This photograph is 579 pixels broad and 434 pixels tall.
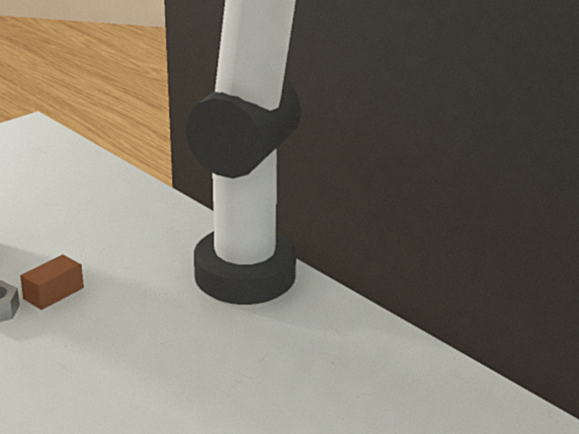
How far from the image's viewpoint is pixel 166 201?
47.03 inches

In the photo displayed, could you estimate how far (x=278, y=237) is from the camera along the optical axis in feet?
3.49

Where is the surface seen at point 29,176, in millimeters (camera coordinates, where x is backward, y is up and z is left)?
(-1242, 47, 301)

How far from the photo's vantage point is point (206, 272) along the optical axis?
1.01 metres

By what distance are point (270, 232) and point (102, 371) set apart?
0.21 meters

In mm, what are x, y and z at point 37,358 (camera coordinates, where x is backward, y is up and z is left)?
(-943, -125, 222)

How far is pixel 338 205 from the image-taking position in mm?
1363

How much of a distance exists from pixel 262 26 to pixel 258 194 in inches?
6.50

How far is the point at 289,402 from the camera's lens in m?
0.90

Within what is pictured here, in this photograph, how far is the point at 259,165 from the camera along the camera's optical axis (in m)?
0.97

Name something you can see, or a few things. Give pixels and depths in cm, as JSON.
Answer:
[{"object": "block", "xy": [51, 281], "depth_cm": 100.4}]

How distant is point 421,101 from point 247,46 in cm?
34.4

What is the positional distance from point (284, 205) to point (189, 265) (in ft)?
1.26

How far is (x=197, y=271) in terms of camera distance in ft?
3.39

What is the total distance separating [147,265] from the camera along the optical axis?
1.08 metres
